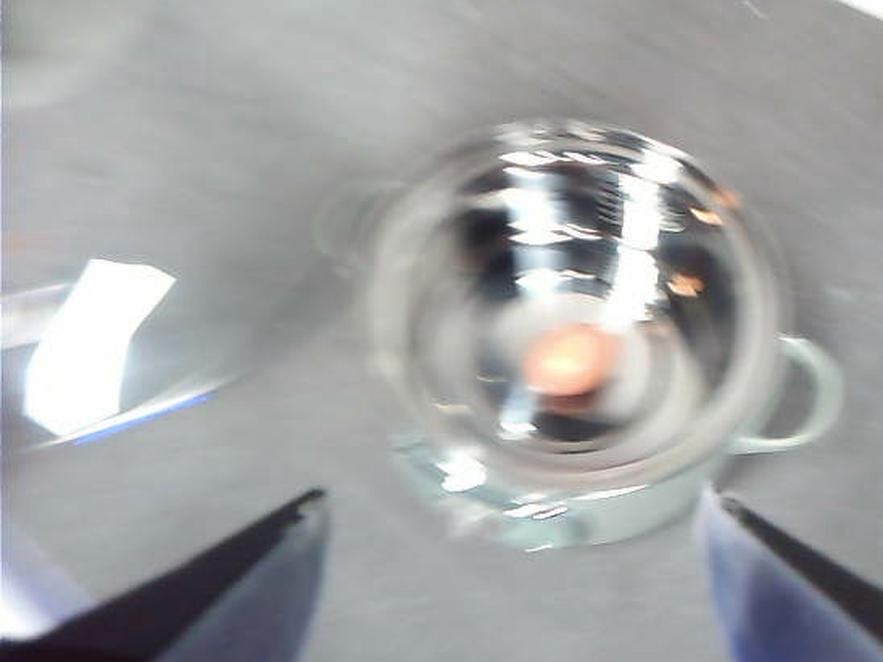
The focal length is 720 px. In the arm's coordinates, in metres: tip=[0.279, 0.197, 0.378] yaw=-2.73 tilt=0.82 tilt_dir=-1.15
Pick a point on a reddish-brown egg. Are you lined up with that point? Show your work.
Reddish-brown egg: at (571, 359)
Where the gripper would land, going straight down: (528, 658)
Gap right in the image ≈ 0.025 m
Gap up in the image ≈ 0.168 m
Image right, in the arm's axes = (cos(yaw), sin(yaw)) = (cos(-2.73), sin(-2.73)) = (-0.916, -0.400)
Image up, in the arm's axes = (-sin(yaw), cos(yaw)) = (0.400, -0.916)
Move = gap right × image right + gap up × image up = 0.025 × (-0.916, -0.400) + 0.168 × (0.400, -0.916) = (0.044, -0.164) m
New position = tip + move = (0.279, 0.197) + (0.044, -0.164) = (0.323, 0.033) m
Distance to move = √(0.044² + (-0.164)²) = 0.170 m
Lined up (within 0.02 m)? 0.170 ≥ 0.02, so no
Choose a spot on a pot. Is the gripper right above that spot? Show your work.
Pot: at (772, 271)
Where the gripper would land, going straight down: (528, 658)
Gap right in the image ≈ 0.135 m
Gap up in the image ≈ 0.191 m
Image right, in the arm's axes = (cos(yaw), sin(yaw)) = (cos(-2.73), sin(-2.73)) = (-0.916, -0.400)
Image up, in the arm's axes = (-sin(yaw), cos(yaw)) = (0.400, -0.916)
Move = gap right × image right + gap up × image up = 0.135 × (-0.916, -0.400) + 0.191 × (0.400, -0.916) = (-0.047, -0.229) m
New position = tip + move = (0.279, 0.197) + (-0.047, -0.229) = (0.232, -0.032) m
Distance to move = √((-0.047)² + (-0.229)²) = 0.234 m
Lined up (within 0.02 m)? 0.234 ≥ 0.02, so no
